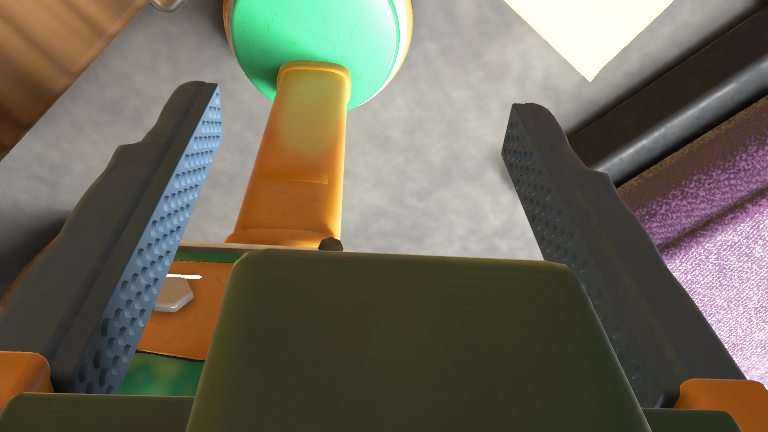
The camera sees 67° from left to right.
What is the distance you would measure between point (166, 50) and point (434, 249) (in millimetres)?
931

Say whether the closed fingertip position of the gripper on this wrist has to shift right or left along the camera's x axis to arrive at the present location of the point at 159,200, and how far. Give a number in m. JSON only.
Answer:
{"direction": "left", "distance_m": 0.038}

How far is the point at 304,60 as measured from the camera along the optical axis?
123.3 centimetres

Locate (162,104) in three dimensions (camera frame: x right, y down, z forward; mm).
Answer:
(-569, -286, 1494)

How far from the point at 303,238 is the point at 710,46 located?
46.54 inches

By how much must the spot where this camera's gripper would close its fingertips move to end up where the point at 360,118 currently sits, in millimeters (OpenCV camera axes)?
(-57, -229, 1368)

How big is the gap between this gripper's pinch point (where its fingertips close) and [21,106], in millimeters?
537

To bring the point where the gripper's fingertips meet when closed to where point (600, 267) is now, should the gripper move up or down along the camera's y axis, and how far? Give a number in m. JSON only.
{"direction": "down", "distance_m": 0.037}

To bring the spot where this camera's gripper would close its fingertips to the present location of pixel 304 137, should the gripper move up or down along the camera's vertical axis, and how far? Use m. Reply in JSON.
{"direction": "up", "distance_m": 0.102}

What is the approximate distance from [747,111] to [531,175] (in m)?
1.365

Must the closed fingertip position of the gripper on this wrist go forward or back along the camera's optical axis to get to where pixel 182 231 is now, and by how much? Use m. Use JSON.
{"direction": "back", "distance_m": 0.038}

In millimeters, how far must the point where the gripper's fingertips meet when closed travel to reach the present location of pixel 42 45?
497

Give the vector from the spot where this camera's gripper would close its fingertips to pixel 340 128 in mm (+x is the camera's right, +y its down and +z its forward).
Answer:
(-71, -126, 857)

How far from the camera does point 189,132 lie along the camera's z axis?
0.134 m

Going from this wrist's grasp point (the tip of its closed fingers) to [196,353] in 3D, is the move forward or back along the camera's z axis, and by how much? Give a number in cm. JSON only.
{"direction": "forward", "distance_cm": 17.1}

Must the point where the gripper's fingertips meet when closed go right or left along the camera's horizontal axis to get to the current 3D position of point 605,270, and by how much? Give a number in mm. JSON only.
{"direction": "right", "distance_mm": 45}

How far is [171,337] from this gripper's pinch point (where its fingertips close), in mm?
236

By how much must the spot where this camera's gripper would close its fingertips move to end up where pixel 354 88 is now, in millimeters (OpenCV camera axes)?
(-60, -252, 1108)

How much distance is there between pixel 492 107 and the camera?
60.14 inches

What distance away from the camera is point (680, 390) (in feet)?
0.274
